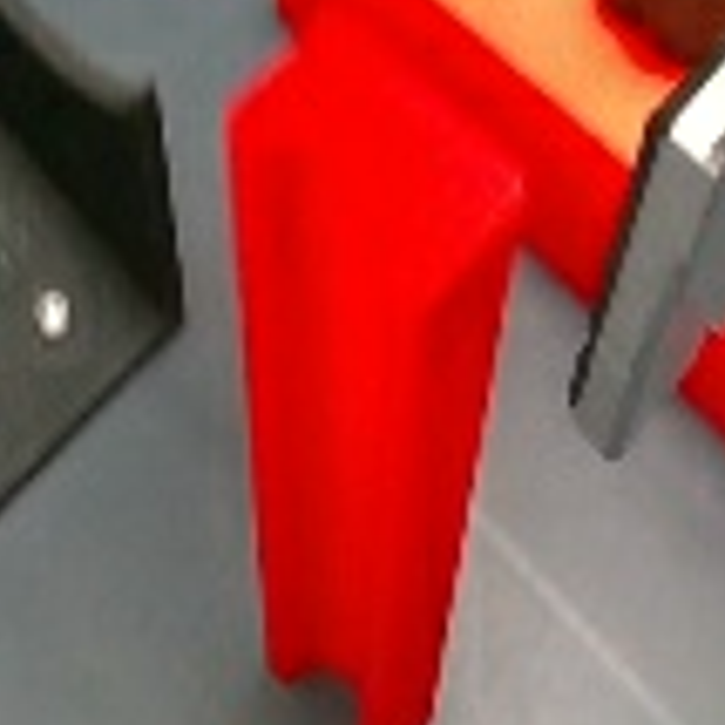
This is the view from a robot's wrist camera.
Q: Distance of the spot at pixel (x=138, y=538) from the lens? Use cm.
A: Approximately 28.7 centimeters.
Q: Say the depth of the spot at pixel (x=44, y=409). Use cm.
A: Approximately 29.6 centimeters.
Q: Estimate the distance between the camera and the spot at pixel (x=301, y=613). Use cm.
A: Approximately 25.0 centimeters.
